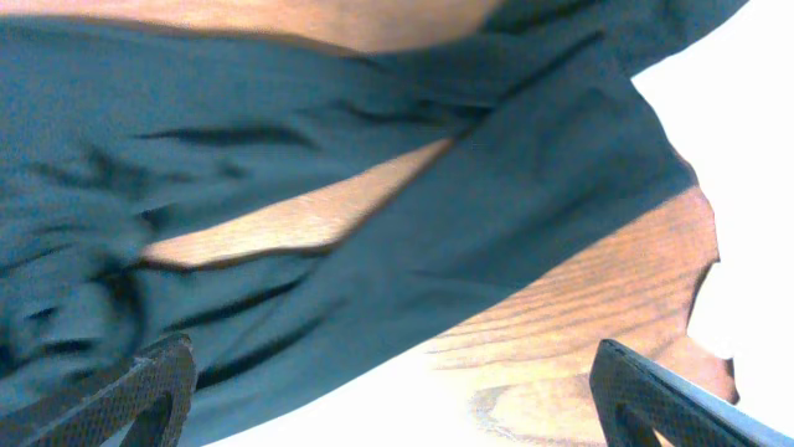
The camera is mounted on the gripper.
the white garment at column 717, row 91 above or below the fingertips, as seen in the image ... above
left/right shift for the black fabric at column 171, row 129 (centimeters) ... 16 to the left
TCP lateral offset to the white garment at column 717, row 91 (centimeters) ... 22 to the right
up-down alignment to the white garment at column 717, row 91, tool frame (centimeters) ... 4 up
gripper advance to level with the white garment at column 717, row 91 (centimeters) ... 22
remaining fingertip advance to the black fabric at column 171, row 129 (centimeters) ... 21
